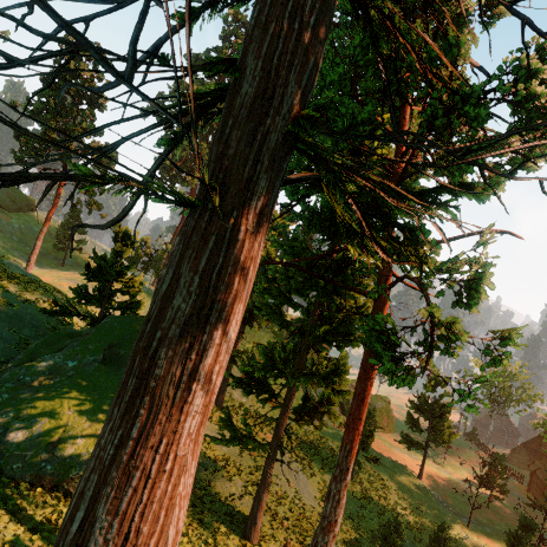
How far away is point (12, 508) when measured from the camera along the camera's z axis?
13.0 m

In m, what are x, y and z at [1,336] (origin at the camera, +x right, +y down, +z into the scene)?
(-13.74, 3.27, 20.42)

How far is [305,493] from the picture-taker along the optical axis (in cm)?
2599

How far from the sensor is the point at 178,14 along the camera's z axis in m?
7.40

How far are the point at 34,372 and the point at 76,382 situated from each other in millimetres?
1718

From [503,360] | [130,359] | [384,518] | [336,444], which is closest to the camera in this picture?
[130,359]

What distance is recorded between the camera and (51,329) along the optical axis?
24.4m

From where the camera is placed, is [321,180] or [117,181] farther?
[321,180]

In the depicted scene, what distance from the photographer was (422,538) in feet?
92.3

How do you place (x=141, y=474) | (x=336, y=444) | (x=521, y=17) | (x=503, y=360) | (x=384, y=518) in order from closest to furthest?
1. (x=141, y=474)
2. (x=521, y=17)
3. (x=503, y=360)
4. (x=384, y=518)
5. (x=336, y=444)

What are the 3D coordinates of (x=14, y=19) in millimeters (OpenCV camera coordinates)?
(-1704, -1681, 2774)

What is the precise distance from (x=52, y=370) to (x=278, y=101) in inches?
666

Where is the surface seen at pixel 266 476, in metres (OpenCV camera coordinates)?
(-0.29, 10.05, 18.20)

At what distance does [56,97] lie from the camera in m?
38.0

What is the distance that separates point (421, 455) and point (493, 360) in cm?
4850

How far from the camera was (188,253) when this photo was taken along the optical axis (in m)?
5.65

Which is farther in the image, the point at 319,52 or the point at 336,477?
the point at 336,477

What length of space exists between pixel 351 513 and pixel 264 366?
58.0ft

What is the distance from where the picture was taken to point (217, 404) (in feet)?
97.8

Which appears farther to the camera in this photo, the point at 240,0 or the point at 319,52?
the point at 240,0

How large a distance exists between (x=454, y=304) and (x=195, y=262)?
7668 mm

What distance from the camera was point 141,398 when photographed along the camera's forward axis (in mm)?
5281

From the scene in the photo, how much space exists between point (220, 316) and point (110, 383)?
14821 mm
